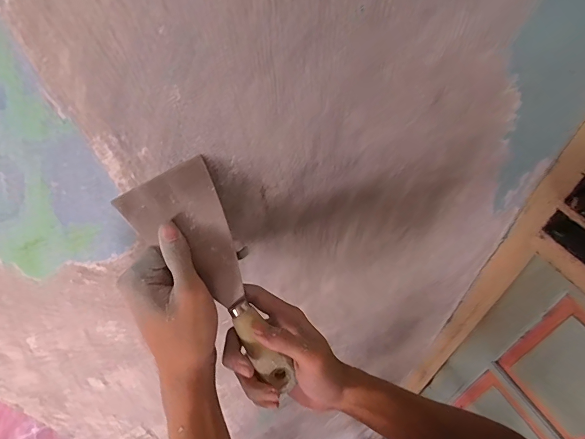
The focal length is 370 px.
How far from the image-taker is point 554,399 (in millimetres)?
911

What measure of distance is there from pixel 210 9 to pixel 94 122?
10.1cm

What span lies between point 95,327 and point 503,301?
3.055 ft

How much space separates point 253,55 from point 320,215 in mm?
201

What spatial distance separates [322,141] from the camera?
1.101 ft

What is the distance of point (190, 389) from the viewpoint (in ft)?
0.899

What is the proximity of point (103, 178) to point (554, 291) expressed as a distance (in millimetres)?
940

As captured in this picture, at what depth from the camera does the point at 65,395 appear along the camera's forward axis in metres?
0.427

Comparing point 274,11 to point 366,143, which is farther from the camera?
point 366,143

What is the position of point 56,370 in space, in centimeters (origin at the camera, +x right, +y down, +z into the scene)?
(-23.6, 15.2, 38.9)

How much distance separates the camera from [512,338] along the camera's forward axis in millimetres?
957

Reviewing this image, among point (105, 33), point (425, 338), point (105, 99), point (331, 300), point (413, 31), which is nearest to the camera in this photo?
point (105, 33)

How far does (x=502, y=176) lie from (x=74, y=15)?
2.006 feet

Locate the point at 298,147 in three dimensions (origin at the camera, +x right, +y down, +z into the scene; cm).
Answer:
(0.7, -6.5, 33.0)

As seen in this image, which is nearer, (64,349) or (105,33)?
(105,33)

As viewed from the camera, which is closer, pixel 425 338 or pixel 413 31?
pixel 413 31

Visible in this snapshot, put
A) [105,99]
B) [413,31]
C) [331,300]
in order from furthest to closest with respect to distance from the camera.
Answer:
[331,300], [413,31], [105,99]

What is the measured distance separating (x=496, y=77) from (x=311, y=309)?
40.8 cm

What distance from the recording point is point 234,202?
34.2 cm

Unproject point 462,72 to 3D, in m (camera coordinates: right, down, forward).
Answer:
(0.172, -0.149, 0.357)

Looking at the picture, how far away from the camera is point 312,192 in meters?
0.379

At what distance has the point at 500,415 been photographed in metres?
1.115

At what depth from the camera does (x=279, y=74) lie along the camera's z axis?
272mm
